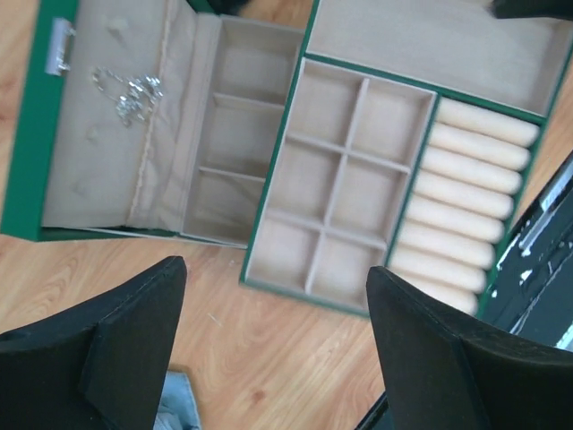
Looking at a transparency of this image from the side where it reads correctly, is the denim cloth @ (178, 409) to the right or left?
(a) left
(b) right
a

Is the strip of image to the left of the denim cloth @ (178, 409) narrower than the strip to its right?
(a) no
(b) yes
b

